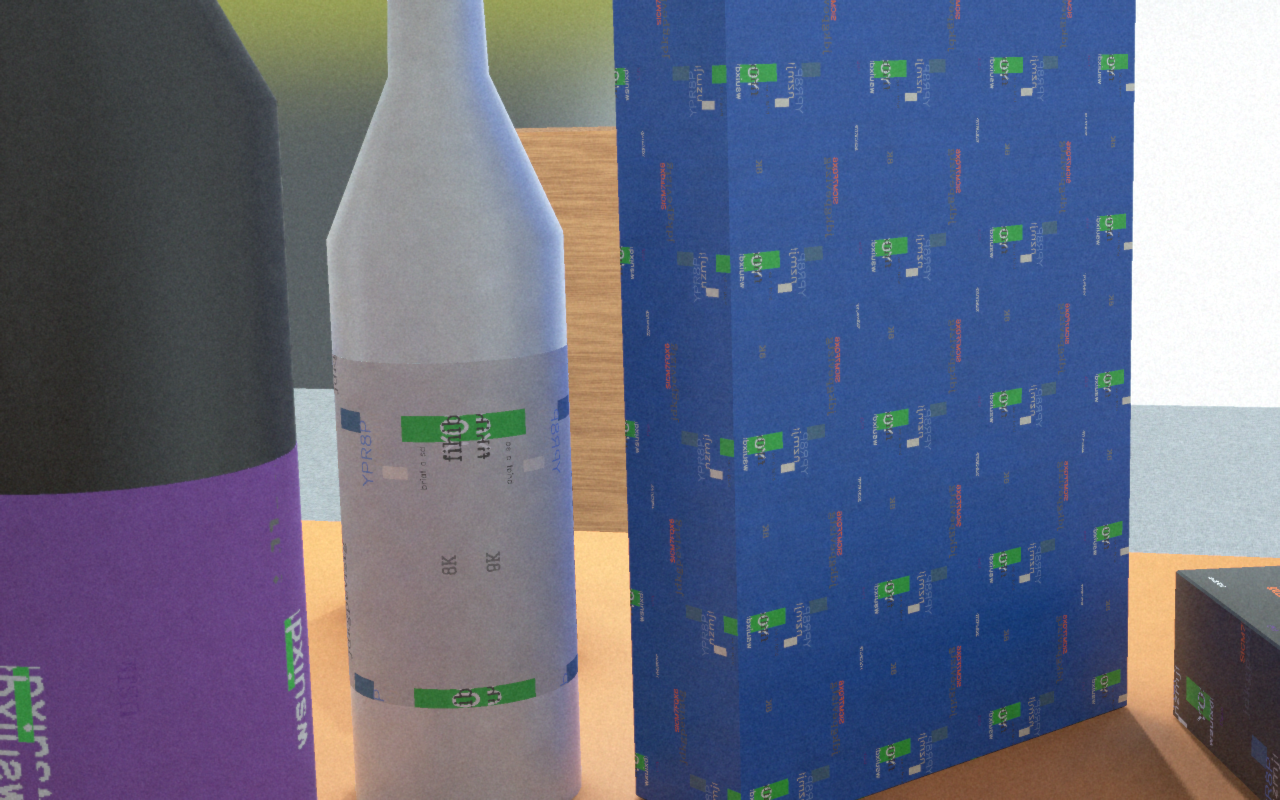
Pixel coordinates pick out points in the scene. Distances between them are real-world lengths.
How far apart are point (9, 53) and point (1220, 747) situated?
18.28 inches

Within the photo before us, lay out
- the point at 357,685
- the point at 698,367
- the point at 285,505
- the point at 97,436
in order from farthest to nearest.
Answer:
the point at 357,685, the point at 698,367, the point at 285,505, the point at 97,436

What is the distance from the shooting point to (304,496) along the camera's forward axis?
13.549ft

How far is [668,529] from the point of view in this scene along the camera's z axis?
63.1 centimetres

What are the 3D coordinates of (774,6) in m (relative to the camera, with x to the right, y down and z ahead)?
(0.040, -0.116, 0.592)

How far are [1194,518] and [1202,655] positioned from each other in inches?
123.51

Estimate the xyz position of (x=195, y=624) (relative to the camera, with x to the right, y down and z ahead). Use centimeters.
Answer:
(-9.4, 4.7, 42.4)

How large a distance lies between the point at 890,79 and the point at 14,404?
0.317m

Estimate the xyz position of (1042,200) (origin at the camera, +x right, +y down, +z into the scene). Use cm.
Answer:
(13.6, -6.8, 67.8)

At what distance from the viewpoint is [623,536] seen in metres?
1.031

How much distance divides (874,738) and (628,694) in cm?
14.2

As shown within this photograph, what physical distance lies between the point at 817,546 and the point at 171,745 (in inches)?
10.15

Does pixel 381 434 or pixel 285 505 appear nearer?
pixel 285 505

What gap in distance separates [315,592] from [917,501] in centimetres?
37.6

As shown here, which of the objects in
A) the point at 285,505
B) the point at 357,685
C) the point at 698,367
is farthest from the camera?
the point at 357,685

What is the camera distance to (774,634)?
0.621 m

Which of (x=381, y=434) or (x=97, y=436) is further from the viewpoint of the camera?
(x=381, y=434)

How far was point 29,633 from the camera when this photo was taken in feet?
1.359

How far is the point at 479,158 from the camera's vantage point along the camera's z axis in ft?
2.029

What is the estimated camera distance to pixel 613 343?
2420mm

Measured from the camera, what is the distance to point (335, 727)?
742 mm

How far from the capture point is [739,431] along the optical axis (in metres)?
0.602
